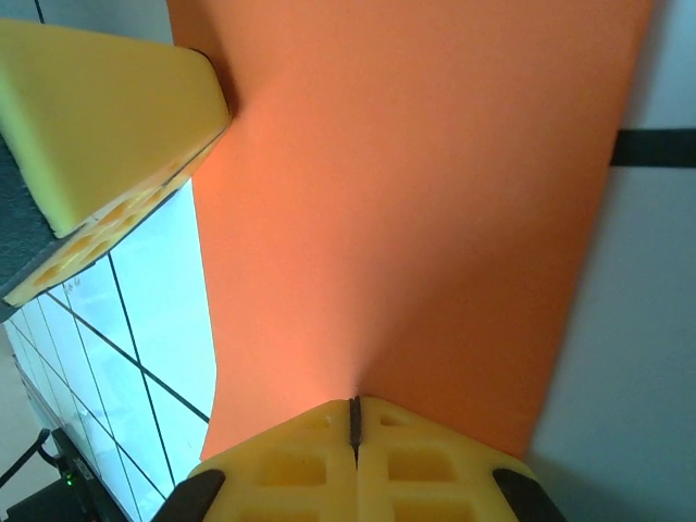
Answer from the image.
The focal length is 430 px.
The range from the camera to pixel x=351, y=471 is 0.064 m.
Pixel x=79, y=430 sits 0.402 m from the camera.
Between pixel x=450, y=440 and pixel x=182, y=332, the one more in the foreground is pixel x=450, y=440.
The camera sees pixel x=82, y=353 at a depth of 0.283 m.
